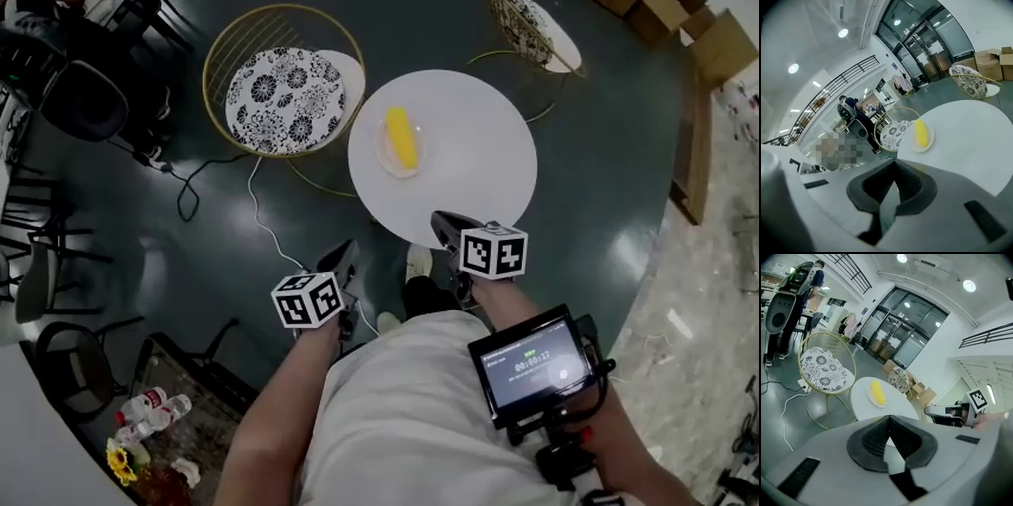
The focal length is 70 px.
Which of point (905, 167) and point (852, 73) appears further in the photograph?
point (852, 73)

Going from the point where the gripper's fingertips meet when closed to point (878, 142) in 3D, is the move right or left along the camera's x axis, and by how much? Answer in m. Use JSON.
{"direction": "left", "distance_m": 0.095}

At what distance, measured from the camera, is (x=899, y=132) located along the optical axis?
0.802 meters

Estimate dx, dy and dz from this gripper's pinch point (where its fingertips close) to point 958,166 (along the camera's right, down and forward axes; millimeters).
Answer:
(193, 67, 34)

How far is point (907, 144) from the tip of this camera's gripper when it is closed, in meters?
0.276

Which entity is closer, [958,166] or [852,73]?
[958,166]

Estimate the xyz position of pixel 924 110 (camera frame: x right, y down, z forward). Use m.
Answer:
(1.129, -0.465, 2.006)

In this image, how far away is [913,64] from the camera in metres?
3.105

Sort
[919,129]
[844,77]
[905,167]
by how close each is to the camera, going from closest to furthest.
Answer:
[905,167] → [919,129] → [844,77]

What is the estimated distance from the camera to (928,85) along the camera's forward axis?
3096 mm

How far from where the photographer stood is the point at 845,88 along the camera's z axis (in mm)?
3771

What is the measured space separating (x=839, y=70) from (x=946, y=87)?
5.514 meters

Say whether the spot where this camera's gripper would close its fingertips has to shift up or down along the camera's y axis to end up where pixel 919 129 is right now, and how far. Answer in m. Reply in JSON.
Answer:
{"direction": "up", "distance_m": 0.036}

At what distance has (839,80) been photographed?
12.164 feet

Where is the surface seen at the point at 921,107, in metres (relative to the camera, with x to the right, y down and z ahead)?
(1.140, -0.641, 2.284)

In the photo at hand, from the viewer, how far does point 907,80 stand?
145.51 inches

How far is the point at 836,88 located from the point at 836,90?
7.58 inches

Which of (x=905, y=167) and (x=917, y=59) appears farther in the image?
(x=917, y=59)

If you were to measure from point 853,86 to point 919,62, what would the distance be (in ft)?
12.577

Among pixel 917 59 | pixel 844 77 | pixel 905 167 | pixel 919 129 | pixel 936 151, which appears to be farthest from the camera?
pixel 844 77

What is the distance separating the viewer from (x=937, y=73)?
2491mm

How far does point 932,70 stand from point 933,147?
4002mm

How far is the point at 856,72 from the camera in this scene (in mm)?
3911

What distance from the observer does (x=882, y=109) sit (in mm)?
2264

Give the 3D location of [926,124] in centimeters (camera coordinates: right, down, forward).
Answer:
(21.7, -1.2, 37.4)

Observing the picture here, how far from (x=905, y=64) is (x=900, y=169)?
16.472 ft

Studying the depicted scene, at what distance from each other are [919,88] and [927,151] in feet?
14.227
